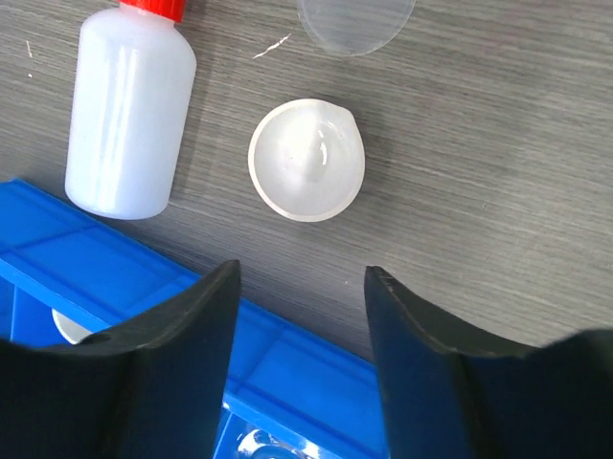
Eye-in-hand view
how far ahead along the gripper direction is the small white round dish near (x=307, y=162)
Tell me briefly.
Still 3.2 inches.
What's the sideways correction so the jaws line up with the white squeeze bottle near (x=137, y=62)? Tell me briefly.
3.3 inches to the left, approximately.
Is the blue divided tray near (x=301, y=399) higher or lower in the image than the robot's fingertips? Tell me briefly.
The blue divided tray near (x=301, y=399) is lower in the image.
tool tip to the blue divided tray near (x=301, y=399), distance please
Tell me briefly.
About 3.2 inches.
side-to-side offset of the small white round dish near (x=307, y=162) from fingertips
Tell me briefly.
It comes to 0.1 inches to the right.
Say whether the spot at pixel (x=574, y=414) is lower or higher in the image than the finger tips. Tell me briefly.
The spot at pixel (x=574, y=414) is lower in the image.
